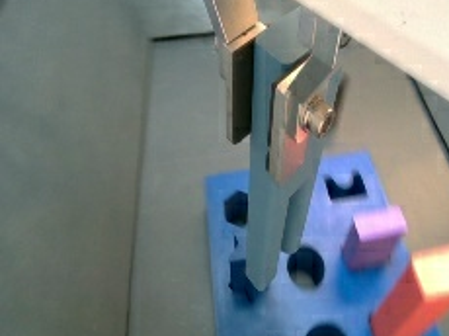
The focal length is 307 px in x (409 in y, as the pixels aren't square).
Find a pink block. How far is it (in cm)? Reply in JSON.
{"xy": [377, 235], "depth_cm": 30.7}
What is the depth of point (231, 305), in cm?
32.8
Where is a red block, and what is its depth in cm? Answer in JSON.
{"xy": [424, 298], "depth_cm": 22.8}
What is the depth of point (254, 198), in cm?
18.7
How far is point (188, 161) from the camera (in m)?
0.484
